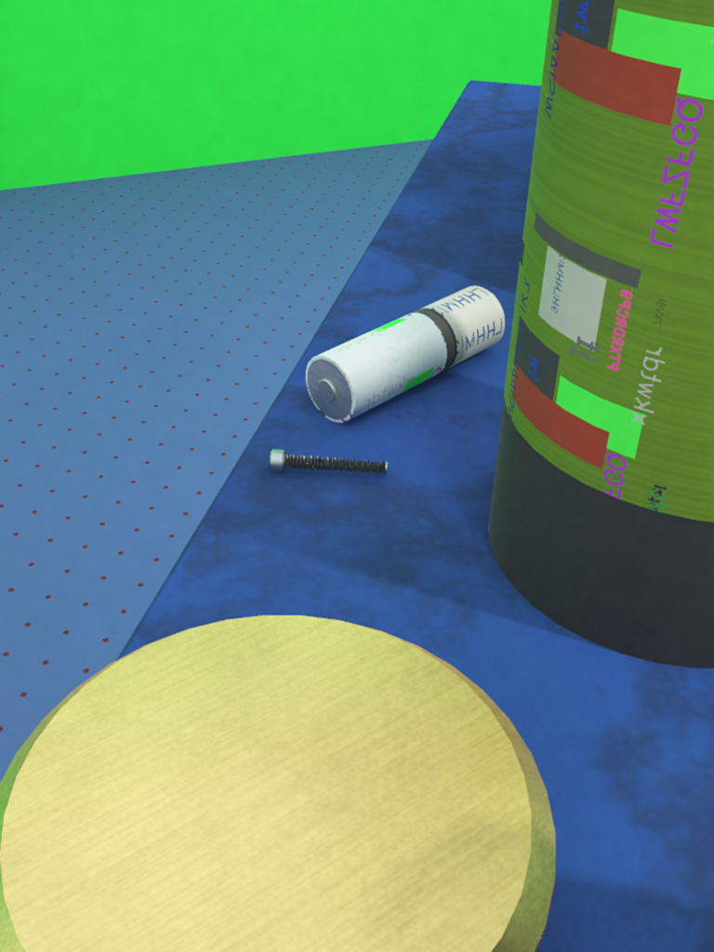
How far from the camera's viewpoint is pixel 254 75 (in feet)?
8.782

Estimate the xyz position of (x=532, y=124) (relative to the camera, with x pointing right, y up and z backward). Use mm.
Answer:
(96, 193, -548)

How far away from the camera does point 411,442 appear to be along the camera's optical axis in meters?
0.289

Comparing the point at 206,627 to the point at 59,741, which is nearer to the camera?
the point at 59,741

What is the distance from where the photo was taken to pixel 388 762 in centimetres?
15.3

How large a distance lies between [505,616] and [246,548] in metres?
0.066

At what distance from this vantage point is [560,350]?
7.80 inches

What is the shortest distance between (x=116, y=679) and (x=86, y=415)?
1.600 m

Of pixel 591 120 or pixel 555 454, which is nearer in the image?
pixel 591 120

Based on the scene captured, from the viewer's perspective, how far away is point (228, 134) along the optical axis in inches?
107.68

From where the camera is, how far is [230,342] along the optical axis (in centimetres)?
192.5

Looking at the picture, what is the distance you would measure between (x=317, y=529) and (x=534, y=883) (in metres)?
0.129

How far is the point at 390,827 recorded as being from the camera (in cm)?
14.4

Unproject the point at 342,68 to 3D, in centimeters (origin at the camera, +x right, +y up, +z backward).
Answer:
(-4.0, 112.9, -276.3)

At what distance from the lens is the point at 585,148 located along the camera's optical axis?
0.176 meters

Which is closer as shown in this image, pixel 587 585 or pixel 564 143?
pixel 564 143

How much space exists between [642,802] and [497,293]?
0.734 ft
